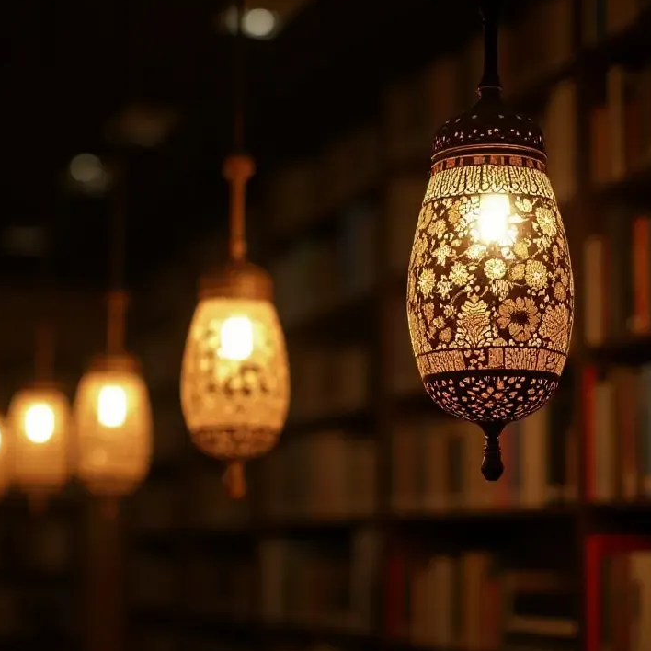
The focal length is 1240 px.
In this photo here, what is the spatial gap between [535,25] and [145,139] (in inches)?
73.4

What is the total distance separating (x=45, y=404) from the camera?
3.79 m

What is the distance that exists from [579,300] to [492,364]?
149 cm

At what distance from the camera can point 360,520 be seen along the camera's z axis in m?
4.07

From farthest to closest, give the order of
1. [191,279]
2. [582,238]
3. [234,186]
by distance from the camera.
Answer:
[191,279] > [582,238] > [234,186]

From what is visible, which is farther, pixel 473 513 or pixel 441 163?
pixel 473 513

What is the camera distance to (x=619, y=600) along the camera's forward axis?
109 inches

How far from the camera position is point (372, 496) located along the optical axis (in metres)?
4.04

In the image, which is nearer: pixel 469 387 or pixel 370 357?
pixel 469 387

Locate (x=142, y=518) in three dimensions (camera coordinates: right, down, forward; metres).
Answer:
(-0.98, 1.03, 6.62)

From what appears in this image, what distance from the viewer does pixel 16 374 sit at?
6800 millimetres

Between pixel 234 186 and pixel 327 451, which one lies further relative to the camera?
pixel 327 451

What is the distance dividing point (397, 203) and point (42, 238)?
8.69 feet

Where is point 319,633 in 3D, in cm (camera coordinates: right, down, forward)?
(-2, 108, 431)

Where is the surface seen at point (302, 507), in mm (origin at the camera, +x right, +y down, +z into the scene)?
(-87, 672, 4568)

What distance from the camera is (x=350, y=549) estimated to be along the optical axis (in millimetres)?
4642

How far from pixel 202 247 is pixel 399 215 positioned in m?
2.16

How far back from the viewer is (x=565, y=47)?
3.19 metres

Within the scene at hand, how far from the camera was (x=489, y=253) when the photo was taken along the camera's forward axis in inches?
60.8

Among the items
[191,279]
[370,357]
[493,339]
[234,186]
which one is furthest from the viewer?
[191,279]

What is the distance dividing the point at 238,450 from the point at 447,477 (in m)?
1.36

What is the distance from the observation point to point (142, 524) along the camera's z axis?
6597 mm

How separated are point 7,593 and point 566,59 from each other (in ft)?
15.1
